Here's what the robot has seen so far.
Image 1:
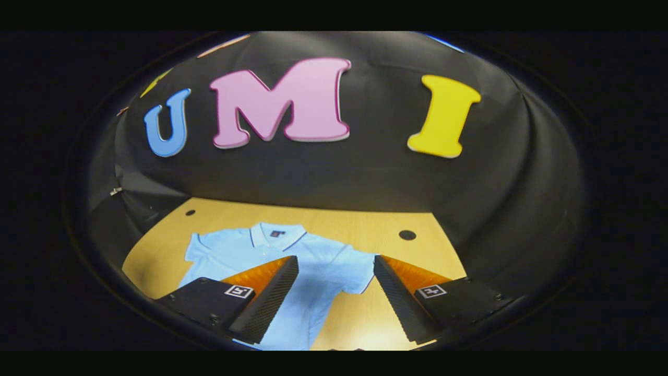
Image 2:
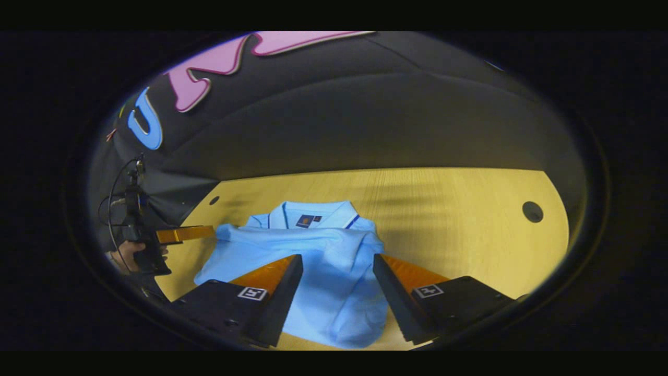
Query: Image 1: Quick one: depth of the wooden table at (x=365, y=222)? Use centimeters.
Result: 52.5 cm
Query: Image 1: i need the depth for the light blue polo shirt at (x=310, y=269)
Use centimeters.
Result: 35.3 cm
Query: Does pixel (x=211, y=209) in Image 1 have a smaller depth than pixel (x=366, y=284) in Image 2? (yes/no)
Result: no
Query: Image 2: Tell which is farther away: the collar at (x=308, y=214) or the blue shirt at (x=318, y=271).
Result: the collar
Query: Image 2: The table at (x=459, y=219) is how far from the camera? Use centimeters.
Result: 18.2 cm
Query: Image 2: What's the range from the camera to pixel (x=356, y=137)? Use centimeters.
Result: 24.3 cm
